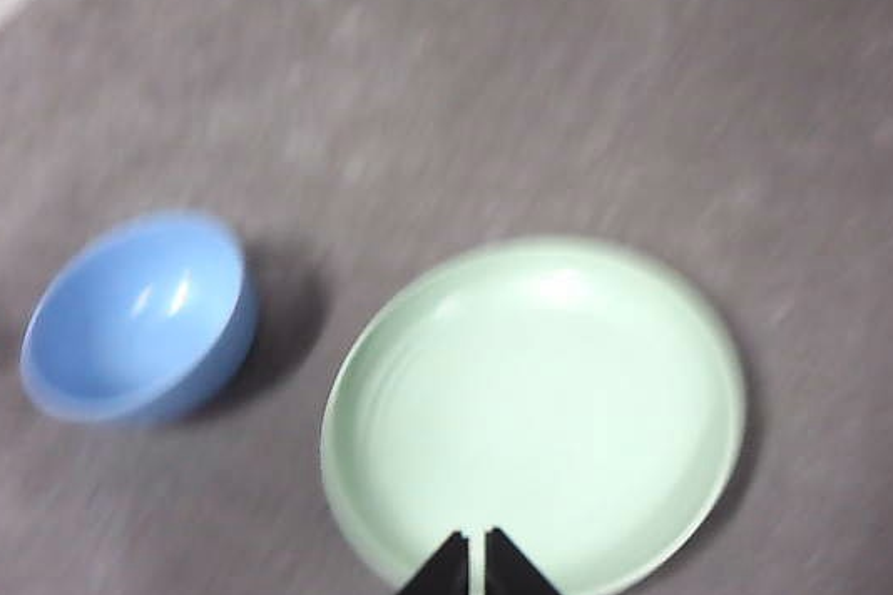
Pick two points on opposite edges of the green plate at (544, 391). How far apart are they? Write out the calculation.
True size ≈ 20.2 cm
Edges: (321, 442), (742, 404)
Size in pixels = √((742 - 321)² + (442 - 404)²) = 423 px
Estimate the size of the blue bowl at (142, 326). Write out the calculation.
True size ≈ 13.2 cm
Edges: (32, 318), (255, 318)
Size in pixels = 255 - 32 = 223 px
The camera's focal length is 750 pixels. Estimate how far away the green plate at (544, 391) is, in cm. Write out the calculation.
Distance = focal length × true size / size in pixels = 750 × 20.2 / 423 = 35.8 cm
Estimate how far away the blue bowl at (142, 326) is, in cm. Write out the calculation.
Distance = focal length × true size / size in pixels = 750 × 13.2 / 223 = 44.4 cm
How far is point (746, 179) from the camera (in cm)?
42.7
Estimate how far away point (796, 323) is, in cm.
37.4
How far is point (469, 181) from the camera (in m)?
0.481
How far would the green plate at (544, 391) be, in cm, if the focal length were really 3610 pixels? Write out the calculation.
Distance = focal length × true size / size in pixels = 3610 × 20.2 / 423 = 172.4 cm
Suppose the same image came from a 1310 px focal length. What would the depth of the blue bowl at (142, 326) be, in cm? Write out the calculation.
Distance = focal length × true size / size in pixels = 1310 × 13.2 / 223 = 77.5 cm
